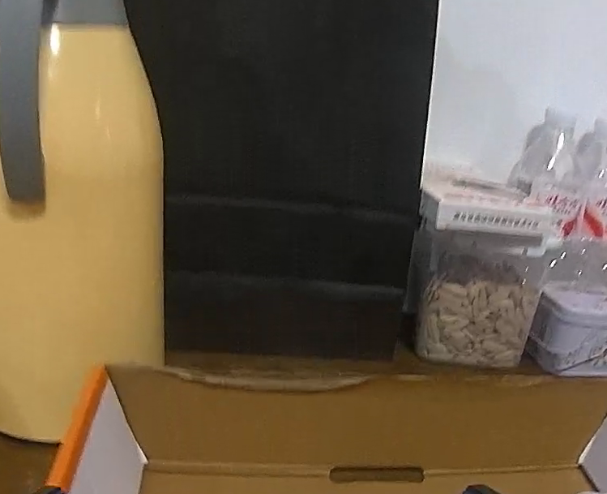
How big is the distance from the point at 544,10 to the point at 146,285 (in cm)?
46.6

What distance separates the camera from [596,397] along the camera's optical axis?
1.144 ft

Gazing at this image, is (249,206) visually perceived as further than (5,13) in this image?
Yes

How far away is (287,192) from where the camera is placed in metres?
0.47

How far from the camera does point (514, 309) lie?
486 mm

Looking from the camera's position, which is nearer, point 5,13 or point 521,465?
point 5,13

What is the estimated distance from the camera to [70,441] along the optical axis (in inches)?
9.41

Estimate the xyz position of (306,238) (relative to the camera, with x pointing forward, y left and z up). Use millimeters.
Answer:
(474, -3, 7)

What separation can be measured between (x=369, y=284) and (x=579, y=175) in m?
0.27

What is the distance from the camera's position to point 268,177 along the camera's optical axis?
463 millimetres

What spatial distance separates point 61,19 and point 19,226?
11.7 cm

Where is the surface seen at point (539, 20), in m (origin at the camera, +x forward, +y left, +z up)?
(0.547, -0.235, 0.233)

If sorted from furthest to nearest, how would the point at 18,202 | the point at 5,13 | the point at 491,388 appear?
the point at 491,388 > the point at 18,202 > the point at 5,13

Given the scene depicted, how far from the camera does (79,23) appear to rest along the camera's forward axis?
0.31 meters

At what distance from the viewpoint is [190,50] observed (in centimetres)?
43.6

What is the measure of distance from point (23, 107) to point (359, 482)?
0.28 metres

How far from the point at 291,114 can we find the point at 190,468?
26.4 centimetres

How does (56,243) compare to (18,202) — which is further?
(56,243)

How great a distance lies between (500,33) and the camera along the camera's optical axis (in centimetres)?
55.0

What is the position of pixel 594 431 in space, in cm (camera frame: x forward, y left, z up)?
(35.9, -19.7, -11.6)

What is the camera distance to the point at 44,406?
0.33 meters

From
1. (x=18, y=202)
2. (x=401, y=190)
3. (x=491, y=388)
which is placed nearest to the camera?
(x=18, y=202)

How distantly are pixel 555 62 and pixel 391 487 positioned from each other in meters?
0.45
